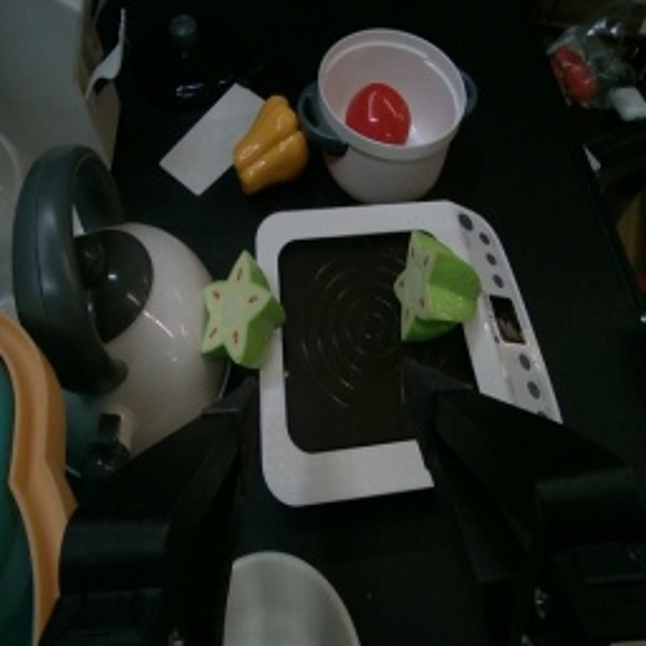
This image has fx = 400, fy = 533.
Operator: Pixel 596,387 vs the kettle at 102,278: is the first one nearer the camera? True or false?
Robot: false
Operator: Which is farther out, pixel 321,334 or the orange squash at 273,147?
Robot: Farther: the orange squash at 273,147
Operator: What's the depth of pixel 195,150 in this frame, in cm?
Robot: Estimated at 35.2 cm.
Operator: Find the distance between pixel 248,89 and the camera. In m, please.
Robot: The camera is 0.388 m from pixel 248,89.
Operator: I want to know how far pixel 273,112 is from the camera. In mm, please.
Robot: 314 mm from the camera.
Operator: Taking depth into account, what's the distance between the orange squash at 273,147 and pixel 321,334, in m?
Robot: Around 0.134 m.
